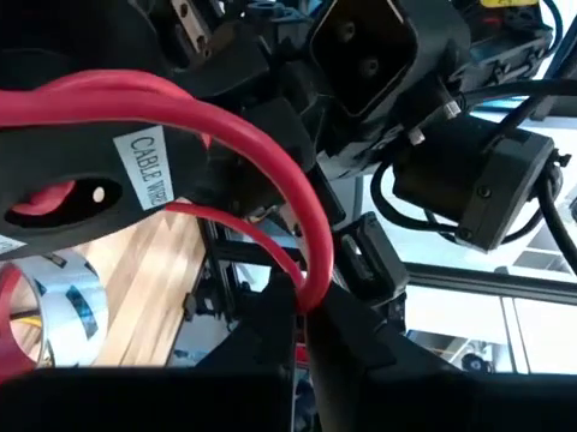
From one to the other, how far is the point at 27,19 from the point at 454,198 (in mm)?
189

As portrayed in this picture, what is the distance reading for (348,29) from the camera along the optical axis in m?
0.153

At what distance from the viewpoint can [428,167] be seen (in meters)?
0.206

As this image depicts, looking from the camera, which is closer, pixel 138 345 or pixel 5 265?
pixel 5 265

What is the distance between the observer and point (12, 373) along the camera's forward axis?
199 millimetres

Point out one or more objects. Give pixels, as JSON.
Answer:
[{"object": "red wire", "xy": [265, 157]}]

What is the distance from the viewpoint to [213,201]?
16.4 centimetres

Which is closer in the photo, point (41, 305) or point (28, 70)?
point (28, 70)

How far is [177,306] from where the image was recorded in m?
0.572

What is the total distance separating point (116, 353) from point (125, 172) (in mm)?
392

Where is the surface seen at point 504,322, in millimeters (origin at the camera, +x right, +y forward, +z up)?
(1773, 3344, -881)

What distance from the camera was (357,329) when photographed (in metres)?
0.069

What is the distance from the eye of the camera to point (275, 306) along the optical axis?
77 mm

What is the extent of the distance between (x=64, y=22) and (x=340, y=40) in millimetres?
109

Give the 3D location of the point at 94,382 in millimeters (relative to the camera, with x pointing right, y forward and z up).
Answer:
(-17, 33, -15)

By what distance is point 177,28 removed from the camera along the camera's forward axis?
0.198 m

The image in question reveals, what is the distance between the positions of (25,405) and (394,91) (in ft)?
0.485

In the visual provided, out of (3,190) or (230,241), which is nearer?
(3,190)
